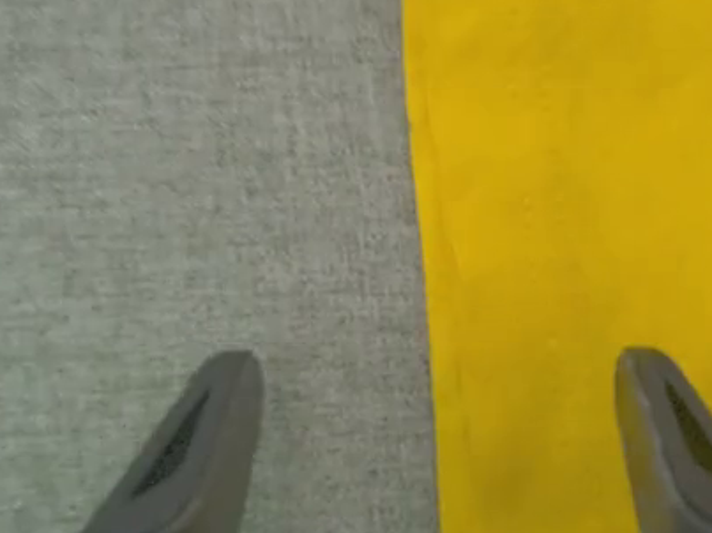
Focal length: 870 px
The actual distance between pixel x=325, y=30 and pixel x=43, y=443 is close to 69 millimetres.
Of the two, pixel x=325, y=30 and pixel x=32, y=523, the one nearest the camera is pixel x=32, y=523.
A straight line from pixel x=515, y=23 to pixel x=280, y=486 would be 72 millimetres long.
Measured from the camera, pixel x=43, y=443 is 114 millimetres away.
